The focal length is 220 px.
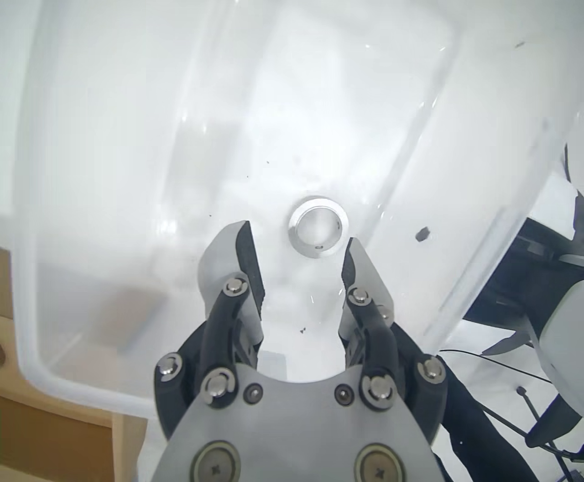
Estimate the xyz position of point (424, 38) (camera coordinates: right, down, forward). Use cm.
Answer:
(10.1, -15.5, 15.2)

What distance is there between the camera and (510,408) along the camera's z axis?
1324 millimetres

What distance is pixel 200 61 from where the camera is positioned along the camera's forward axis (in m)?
0.140

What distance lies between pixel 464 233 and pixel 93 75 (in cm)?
33.1

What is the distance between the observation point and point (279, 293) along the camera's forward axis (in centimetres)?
21.1

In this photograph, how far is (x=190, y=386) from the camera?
68mm

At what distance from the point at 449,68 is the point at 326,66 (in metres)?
0.101

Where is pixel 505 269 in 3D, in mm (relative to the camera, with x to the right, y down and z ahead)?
(587, 75, 565)

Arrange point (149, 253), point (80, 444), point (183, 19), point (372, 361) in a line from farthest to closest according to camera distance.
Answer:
point (80, 444)
point (149, 253)
point (183, 19)
point (372, 361)

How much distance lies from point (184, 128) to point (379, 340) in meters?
0.176

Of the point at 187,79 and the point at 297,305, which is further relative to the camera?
the point at 297,305

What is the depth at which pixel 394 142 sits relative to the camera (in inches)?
6.95

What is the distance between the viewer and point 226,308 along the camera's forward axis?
8.4 cm

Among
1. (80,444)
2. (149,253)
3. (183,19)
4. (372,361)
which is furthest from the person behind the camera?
(80,444)

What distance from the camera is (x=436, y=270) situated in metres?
0.218

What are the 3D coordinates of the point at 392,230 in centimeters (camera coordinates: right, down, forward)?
(9.3, -1.1, 20.1)

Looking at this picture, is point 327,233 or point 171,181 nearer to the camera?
point 171,181

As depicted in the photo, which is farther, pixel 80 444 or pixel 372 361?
pixel 80 444

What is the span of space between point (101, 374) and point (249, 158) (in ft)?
0.880

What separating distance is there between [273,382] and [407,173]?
0.625 ft

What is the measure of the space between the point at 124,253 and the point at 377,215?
0.220 meters

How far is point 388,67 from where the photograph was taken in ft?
0.516

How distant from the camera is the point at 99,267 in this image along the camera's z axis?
0.179 meters
